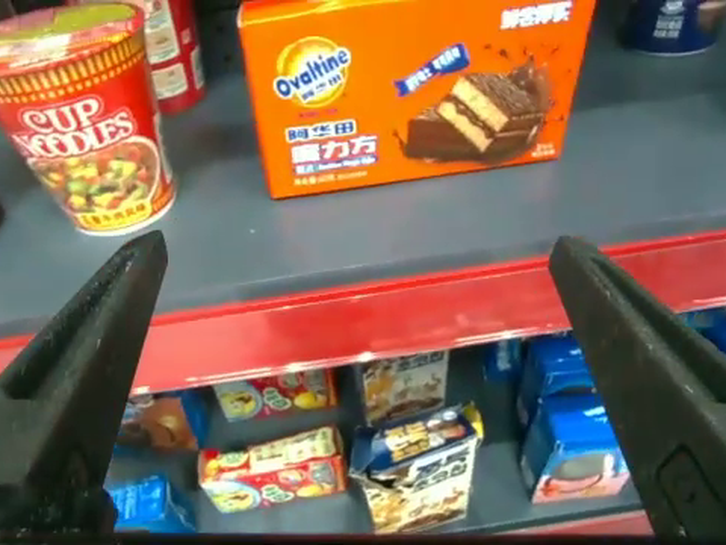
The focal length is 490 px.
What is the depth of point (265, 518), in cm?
64.8
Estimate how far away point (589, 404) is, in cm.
57.5
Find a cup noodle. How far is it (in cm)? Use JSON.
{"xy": [70, 129], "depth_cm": 26.6}
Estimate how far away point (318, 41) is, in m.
0.271
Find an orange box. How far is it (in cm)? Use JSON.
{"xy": [418, 91], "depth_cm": 29.3}
